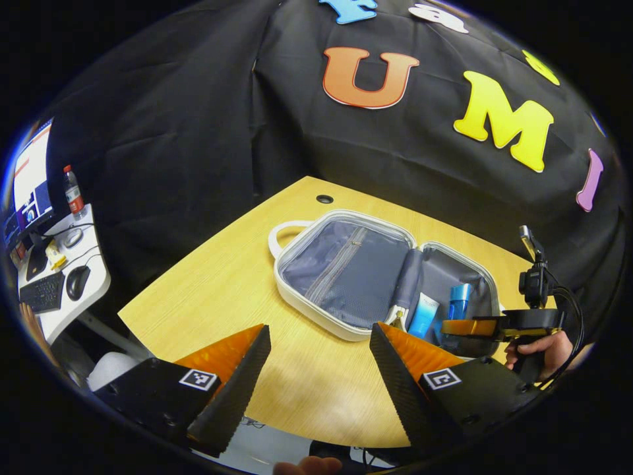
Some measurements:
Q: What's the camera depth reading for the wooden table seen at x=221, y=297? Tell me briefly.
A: 0.312m or so.
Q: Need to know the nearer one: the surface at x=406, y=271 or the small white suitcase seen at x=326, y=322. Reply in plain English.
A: The small white suitcase seen at x=326, y=322, by the look of it.
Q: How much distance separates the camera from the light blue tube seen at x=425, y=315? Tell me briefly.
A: Depth: 0.304m.
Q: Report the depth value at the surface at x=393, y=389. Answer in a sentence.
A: It's about 0.076m away.
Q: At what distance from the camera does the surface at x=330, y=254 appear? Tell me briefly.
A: Close to 0.364m.
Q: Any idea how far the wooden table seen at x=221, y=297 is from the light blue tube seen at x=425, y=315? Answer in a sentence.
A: The distance is about 0.352m.
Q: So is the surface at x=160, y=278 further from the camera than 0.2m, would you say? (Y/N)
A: Y
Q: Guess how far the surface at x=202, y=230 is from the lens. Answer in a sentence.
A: The camera is 0.745m from the surface at x=202, y=230.
